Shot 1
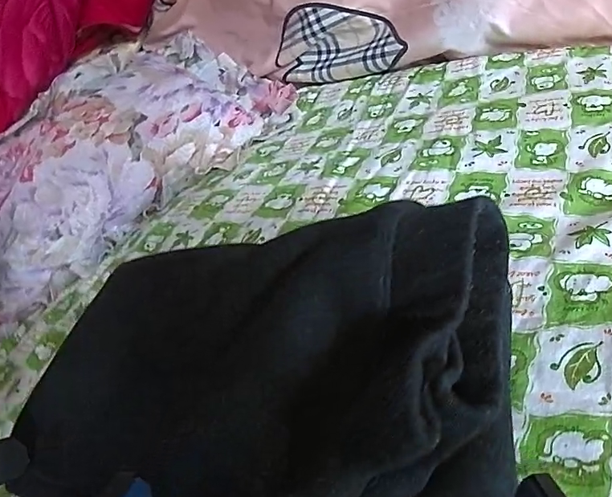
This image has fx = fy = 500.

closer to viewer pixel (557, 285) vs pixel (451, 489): pixel (451, 489)
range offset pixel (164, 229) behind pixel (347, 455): 13.0in
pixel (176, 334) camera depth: 8.4in
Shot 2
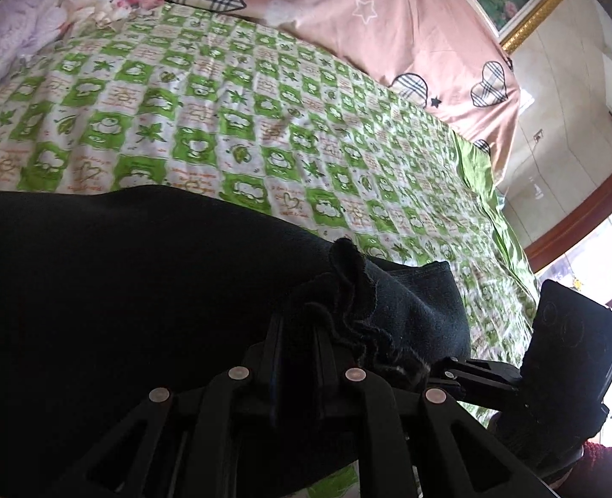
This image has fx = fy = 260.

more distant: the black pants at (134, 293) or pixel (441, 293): pixel (441, 293)
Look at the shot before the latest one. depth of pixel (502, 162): 13.1in
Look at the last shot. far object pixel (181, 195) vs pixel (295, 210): pixel (295, 210)
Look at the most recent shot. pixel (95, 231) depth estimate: 3.7in
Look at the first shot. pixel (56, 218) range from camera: 18.9in
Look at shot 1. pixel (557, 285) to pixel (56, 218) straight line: 18.5in
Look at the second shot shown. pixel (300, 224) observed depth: 8.2in
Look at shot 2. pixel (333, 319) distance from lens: 4.3in
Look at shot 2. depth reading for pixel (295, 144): 10.6in
